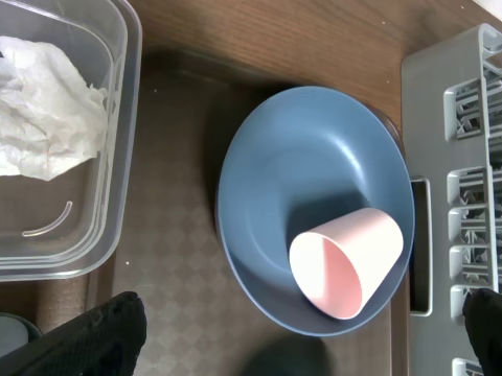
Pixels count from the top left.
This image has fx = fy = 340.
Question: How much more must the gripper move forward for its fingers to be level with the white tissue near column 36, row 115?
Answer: Looks like 9.0 centimeters.

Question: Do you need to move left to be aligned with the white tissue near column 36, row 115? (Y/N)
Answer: Y

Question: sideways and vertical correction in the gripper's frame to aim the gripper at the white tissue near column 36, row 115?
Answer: It's 12.8 centimeters left and 3.2 centimeters up in the gripper's frame.

